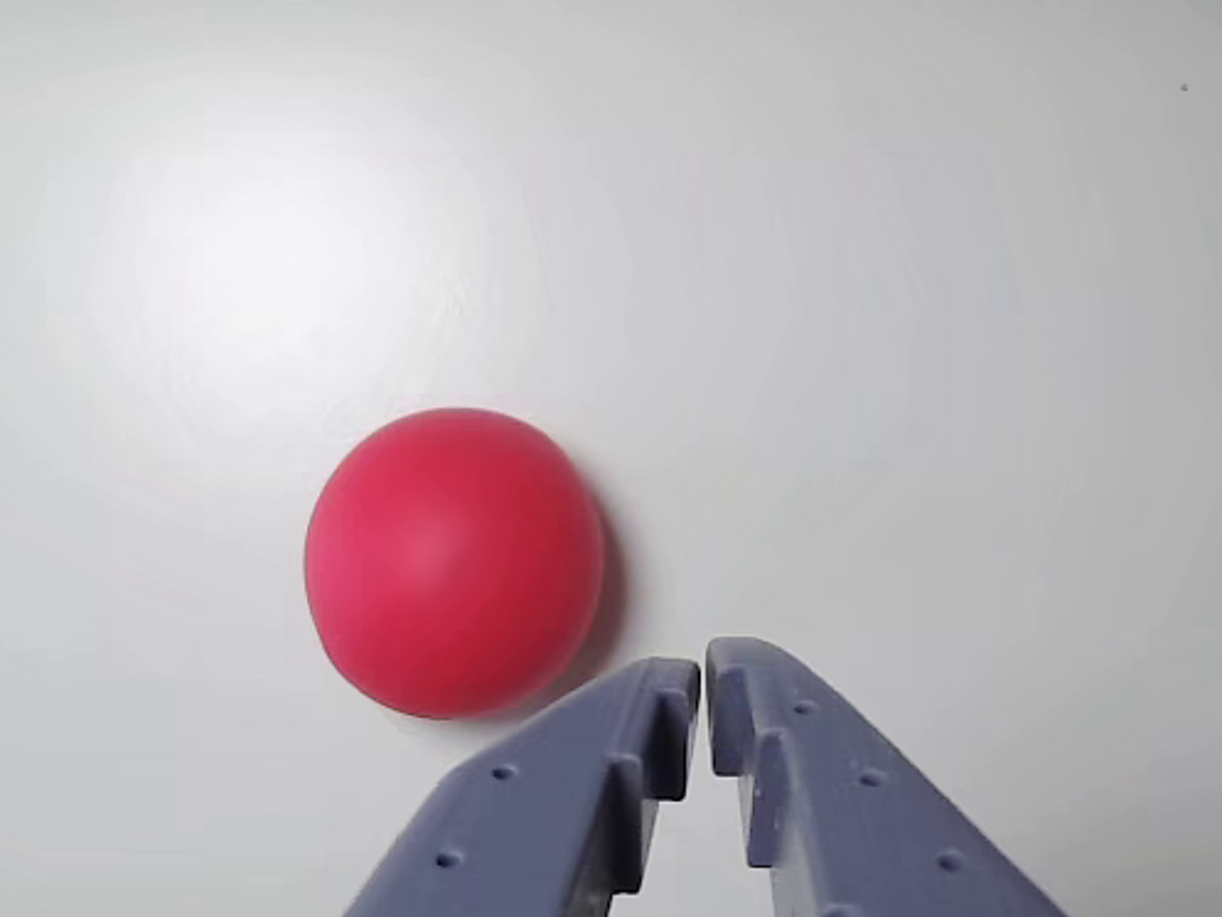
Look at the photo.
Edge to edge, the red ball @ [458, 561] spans 5.7 centimeters.
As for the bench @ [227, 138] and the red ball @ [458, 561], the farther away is the bench.
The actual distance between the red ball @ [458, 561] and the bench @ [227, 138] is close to 13.3 centimeters.
